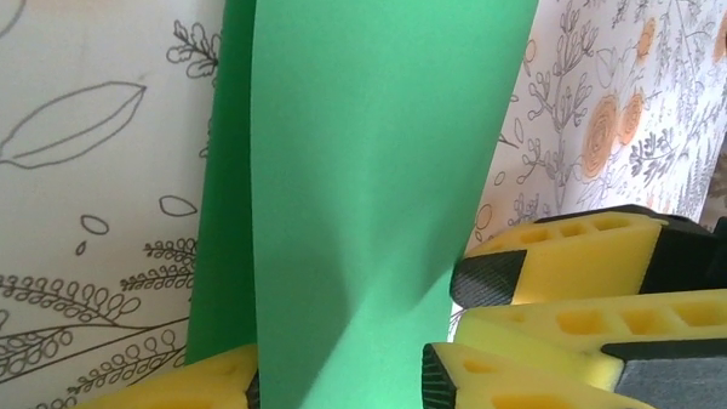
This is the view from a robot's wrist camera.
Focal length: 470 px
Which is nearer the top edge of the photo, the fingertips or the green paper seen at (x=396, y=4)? the green paper seen at (x=396, y=4)
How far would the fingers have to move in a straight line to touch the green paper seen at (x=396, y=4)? 2.9 in
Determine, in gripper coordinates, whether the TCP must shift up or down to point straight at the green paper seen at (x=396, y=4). up
